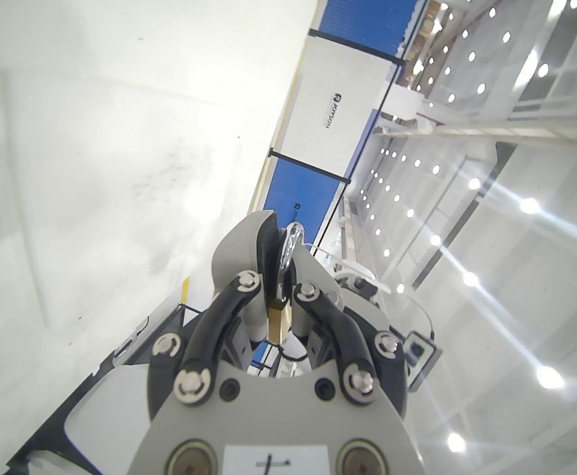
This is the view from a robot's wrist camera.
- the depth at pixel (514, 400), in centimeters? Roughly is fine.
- 472 cm
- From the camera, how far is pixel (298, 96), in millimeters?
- 2855 mm
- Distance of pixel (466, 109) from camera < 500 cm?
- no
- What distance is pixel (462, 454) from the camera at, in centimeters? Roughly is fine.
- 504 cm
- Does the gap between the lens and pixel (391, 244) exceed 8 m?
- yes
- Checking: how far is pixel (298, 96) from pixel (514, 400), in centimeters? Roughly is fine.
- 774 cm
